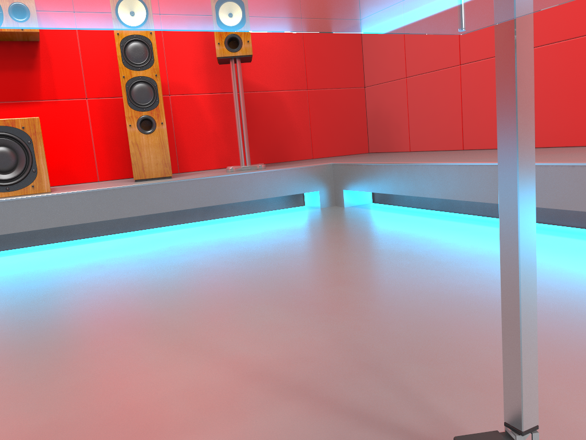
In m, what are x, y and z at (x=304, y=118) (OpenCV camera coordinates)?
(0.09, -0.73, 3.69)

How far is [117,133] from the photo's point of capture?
10.3 feet

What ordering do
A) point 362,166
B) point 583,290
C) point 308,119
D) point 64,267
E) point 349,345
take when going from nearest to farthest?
point 349,345 → point 583,290 → point 64,267 → point 362,166 → point 308,119

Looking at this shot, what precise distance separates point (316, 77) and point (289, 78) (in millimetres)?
220

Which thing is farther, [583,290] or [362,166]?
[362,166]

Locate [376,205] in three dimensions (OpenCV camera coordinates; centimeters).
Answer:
(46, -8, 282)

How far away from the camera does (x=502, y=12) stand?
0.38 meters

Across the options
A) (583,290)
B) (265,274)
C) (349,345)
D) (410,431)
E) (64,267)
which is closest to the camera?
(410,431)

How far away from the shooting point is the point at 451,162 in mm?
2071

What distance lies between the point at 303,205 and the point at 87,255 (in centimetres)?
136

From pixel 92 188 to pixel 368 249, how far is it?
1.44 metres

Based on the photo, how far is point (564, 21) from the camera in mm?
2385

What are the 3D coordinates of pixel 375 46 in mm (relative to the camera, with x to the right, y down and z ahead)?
(599, -1267, 3703)

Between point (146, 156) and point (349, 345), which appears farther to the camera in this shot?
point (146, 156)

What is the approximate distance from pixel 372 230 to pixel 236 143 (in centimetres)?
164

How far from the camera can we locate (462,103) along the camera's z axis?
3.03 metres

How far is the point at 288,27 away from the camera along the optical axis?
1.21ft

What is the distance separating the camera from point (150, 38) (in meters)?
2.66

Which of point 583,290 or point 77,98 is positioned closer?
point 583,290

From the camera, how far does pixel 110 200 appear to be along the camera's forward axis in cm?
241

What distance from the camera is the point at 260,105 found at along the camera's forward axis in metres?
3.53

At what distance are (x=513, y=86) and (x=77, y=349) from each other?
38.5 inches

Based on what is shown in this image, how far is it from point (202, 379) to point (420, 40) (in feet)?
9.68
